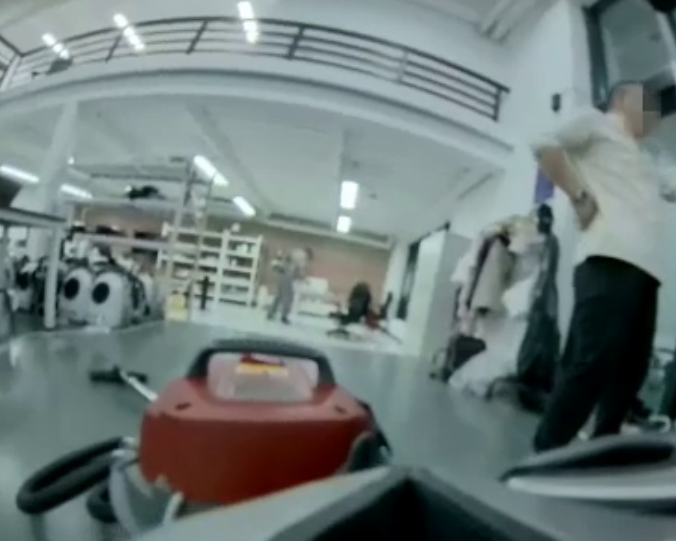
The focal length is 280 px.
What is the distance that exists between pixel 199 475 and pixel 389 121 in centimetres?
303.8

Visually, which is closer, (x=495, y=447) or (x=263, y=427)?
(x=263, y=427)

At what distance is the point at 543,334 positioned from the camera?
1.525 m

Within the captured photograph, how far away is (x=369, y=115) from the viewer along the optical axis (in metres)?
2.651

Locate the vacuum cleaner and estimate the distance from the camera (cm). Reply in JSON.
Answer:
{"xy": [256, 434], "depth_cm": 17.0}

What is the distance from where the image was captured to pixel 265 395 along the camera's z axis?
230 mm

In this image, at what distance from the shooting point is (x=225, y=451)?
0.162 meters

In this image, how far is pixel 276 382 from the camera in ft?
0.896

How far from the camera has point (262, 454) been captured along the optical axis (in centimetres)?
16.6

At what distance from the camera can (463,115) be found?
2647 mm

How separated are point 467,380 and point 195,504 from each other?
209.8 cm

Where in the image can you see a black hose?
(62, 478)

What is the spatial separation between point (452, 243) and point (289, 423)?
10.714ft

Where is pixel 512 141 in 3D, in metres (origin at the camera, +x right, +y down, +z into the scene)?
(1.825, -1.533, 2.681)

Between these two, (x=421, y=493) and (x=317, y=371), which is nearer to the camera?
(x=421, y=493)

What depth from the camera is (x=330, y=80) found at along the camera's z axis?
2492 mm

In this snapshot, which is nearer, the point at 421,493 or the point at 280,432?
the point at 421,493

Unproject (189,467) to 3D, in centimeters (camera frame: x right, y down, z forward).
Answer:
(-10.9, 12.6, 15.7)
